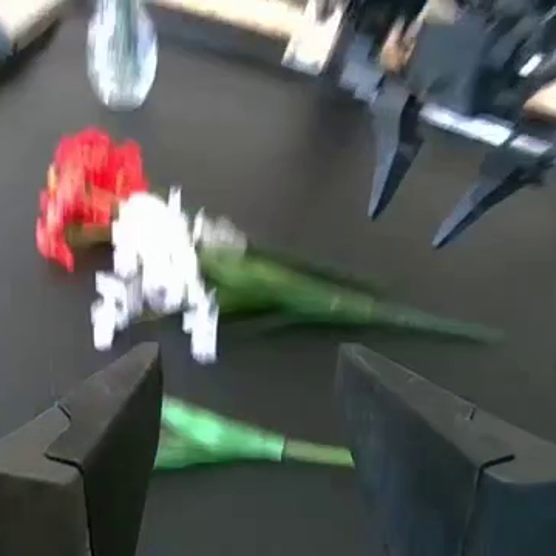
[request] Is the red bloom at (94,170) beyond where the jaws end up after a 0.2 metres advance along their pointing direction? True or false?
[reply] true
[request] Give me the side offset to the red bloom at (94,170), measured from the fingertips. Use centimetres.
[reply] 10 centimetres left
